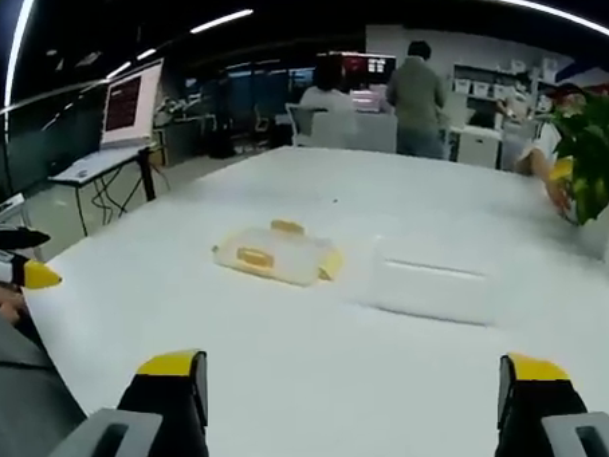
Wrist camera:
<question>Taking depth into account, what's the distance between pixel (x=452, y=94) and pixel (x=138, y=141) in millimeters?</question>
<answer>Approx. 3196 mm</answer>
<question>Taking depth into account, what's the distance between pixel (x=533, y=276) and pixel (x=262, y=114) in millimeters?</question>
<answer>Approx. 5258 mm</answer>
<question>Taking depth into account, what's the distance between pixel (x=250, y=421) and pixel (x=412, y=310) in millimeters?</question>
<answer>Approx. 220 mm</answer>
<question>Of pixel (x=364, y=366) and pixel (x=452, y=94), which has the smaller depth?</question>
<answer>Pixel (x=364, y=366)</answer>
